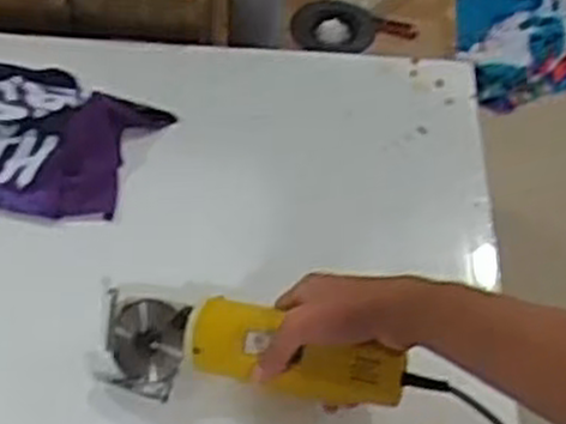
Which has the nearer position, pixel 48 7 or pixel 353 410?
pixel 353 410

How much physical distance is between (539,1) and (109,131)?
1.558 metres

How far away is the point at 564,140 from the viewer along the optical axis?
212.2 cm

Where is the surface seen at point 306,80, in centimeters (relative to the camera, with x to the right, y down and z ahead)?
(2.5, -13.9, 101.9)

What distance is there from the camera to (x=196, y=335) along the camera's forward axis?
29.27 inches

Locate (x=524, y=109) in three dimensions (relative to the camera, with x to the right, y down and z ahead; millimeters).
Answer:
(531, -225, 2117)

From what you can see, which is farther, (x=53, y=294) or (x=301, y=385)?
(x=53, y=294)

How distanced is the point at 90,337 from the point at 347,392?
237 millimetres

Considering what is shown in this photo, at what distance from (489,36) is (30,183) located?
58.10 inches

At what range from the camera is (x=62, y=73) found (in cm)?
100.9

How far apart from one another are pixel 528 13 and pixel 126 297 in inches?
66.58

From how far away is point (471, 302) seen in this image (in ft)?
2.074

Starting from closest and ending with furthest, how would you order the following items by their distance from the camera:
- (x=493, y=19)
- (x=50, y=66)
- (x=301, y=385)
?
1. (x=301, y=385)
2. (x=50, y=66)
3. (x=493, y=19)

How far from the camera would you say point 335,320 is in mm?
681

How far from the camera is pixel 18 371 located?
776 millimetres

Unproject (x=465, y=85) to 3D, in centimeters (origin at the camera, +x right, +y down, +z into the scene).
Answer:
(19.3, -13.3, 101.5)

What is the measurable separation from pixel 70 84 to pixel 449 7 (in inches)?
20.55

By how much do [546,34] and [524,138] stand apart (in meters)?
0.284

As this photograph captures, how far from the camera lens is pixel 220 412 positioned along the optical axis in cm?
73.8

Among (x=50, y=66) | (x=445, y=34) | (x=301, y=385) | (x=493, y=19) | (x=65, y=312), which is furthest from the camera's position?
(x=493, y=19)

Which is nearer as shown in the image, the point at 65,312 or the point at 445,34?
the point at 65,312

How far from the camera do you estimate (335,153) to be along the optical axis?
100.8 cm

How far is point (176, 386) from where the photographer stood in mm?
746
